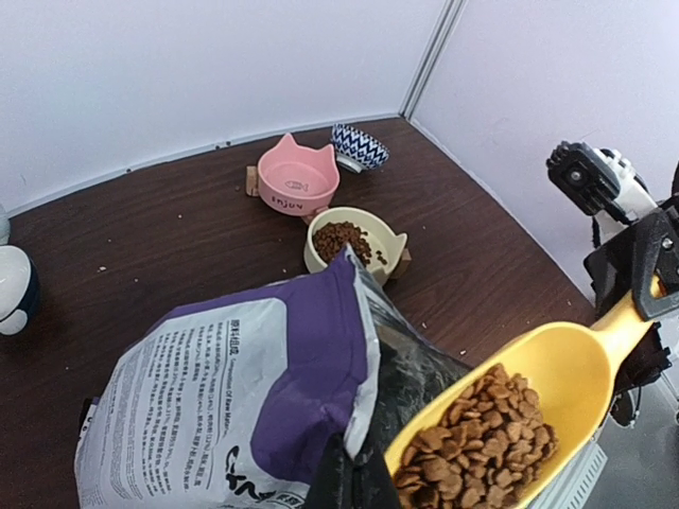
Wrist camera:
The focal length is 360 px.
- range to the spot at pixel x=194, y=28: 423 mm
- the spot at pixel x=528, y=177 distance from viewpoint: 717 mm
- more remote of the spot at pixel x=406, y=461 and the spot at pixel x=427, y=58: the spot at pixel x=427, y=58
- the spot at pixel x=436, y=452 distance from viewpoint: 109 mm
